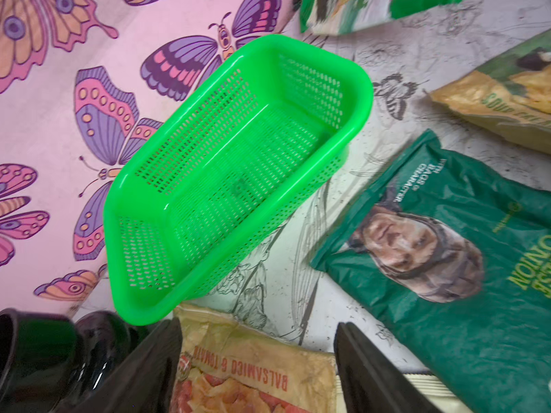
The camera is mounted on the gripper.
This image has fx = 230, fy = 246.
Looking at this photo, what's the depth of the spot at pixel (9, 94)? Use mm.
285 millimeters

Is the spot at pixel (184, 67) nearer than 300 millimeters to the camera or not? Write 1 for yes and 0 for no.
0

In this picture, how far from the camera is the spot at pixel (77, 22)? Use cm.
30.3 centimeters

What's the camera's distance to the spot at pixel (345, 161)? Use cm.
31.3 centimeters

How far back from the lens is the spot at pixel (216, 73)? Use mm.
346 millimeters

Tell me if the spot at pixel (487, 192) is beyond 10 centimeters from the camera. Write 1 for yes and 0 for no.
1

